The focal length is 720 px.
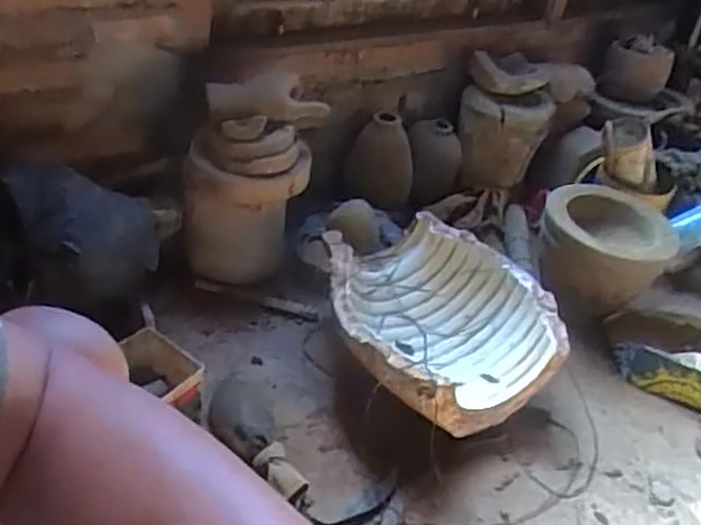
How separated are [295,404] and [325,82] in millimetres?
599

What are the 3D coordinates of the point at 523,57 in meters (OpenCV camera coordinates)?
(0.356, -0.428, 1.488)

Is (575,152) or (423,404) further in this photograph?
(575,152)

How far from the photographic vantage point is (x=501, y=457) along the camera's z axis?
1.022m

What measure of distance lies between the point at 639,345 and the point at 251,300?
625mm

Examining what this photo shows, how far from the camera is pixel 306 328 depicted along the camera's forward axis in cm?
117.9

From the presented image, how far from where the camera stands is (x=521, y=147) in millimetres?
1416

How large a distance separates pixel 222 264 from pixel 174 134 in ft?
0.877

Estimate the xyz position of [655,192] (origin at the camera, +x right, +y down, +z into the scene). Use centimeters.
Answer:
(56.0, -13.3, 136.3)

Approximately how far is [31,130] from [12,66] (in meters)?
0.108

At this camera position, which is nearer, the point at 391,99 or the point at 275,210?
the point at 275,210

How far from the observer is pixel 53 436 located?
331mm

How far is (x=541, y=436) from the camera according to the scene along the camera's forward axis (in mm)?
1051

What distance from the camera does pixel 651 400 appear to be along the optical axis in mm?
1146

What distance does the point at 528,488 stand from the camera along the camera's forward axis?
3.302ft

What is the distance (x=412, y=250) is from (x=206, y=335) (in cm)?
36.5

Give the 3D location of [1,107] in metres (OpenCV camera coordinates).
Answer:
(-0.536, -0.239, 1.051)

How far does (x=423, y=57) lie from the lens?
138.2cm

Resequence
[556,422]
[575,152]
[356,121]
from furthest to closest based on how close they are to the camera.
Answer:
[575,152] → [356,121] → [556,422]

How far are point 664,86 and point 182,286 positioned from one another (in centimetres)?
110.1

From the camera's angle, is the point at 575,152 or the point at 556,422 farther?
the point at 575,152

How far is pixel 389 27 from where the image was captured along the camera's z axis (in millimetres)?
1373

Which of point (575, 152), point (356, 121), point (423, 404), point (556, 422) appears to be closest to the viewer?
point (423, 404)
